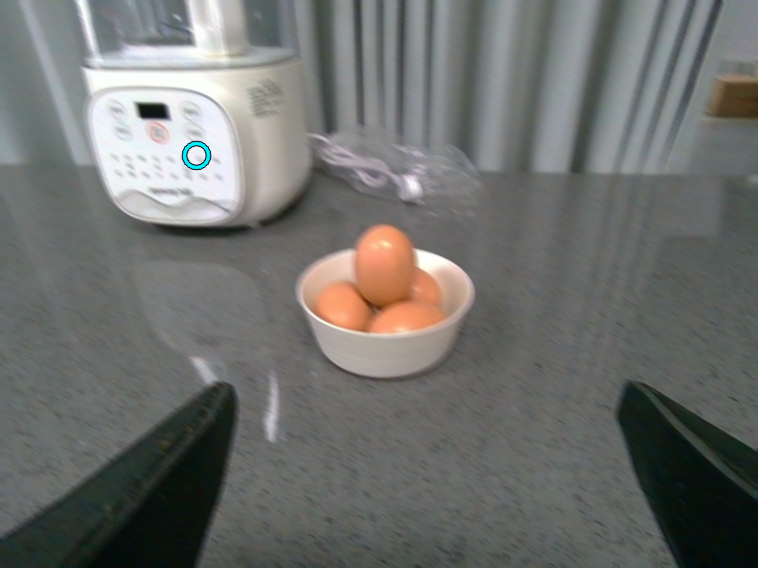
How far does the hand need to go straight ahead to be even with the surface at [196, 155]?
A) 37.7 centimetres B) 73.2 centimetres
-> A
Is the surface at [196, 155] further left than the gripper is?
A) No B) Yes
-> B
